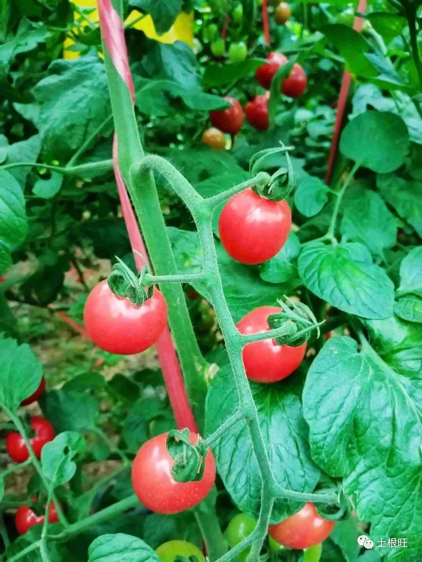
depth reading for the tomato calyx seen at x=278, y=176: 257 mm
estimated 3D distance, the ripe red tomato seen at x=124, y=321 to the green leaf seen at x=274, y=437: 88 mm
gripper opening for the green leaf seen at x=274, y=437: 41 mm
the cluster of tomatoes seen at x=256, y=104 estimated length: 90 mm
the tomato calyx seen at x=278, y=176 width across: 21 mm
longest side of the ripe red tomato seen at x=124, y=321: 30 mm
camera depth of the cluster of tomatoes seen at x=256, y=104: 489 mm
